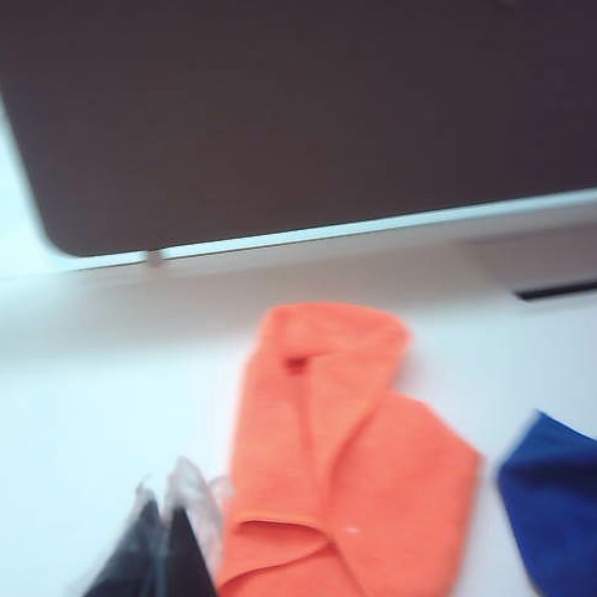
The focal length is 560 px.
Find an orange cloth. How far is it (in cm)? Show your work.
Pixel: (345, 459)
Endpoints: (231, 445), (479, 466)
Span in the image = √((479 - 231)² + (466 - 445)²) = 249 px
Actual span ≈ 15.7 cm
Distance from the camera = focal length · actual span / span in the image = 560 · 15.7 / 249 = 35.3 cm
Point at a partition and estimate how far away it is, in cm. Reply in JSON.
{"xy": [306, 112], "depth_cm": 48.8}
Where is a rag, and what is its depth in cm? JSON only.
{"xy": [554, 498], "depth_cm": 35.5}
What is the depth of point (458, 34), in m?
0.467
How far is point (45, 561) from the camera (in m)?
0.342
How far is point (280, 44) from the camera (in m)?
0.446
